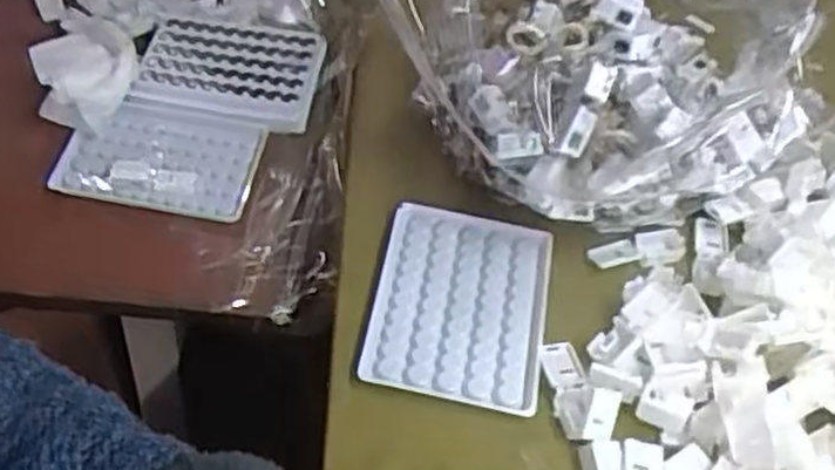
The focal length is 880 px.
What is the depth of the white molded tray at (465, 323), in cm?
49.1
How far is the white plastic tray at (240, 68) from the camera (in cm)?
63.0
